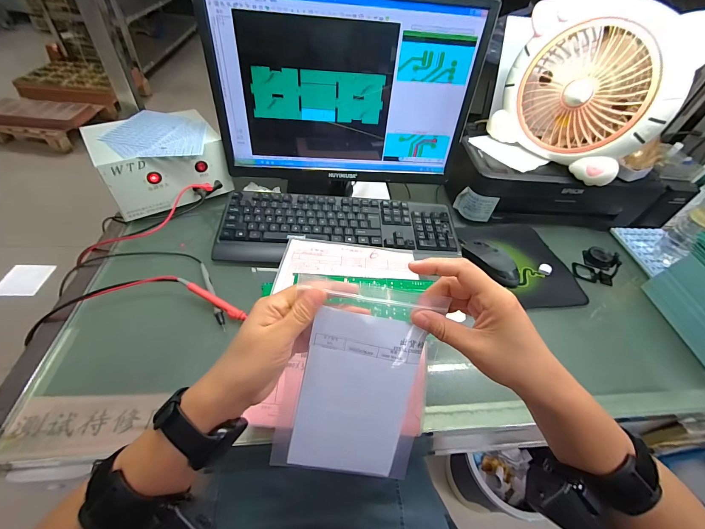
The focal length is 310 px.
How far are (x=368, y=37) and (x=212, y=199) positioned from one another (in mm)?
785

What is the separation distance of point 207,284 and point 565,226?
0.771 m

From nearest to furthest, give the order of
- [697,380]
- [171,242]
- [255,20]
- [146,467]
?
[146,467] < [697,380] < [171,242] < [255,20]

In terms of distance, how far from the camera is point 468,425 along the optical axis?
396mm

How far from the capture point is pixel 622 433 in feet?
0.803

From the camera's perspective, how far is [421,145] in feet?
1.936

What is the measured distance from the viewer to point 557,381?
0.760 ft

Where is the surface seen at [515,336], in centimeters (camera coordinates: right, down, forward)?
(12.5, 5.5, 23.7)

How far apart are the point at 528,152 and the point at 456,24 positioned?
295mm

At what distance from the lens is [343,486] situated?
0.517 m

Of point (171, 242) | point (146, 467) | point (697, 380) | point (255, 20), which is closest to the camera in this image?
point (146, 467)

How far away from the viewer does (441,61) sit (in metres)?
0.499

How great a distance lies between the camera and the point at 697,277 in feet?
1.631

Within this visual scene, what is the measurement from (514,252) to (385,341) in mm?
440

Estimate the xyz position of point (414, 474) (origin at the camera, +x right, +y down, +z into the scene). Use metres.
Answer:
(0.115, 0.391, 0.574)

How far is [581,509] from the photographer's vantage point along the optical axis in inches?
9.67

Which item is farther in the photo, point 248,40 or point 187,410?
point 248,40

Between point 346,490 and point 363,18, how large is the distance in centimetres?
74.4

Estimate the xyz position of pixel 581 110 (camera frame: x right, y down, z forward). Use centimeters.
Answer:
(39.3, -26.4, 52.9)

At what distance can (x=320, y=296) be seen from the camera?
0.265 m

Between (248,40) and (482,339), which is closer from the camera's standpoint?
(482,339)

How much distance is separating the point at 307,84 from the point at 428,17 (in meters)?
0.207
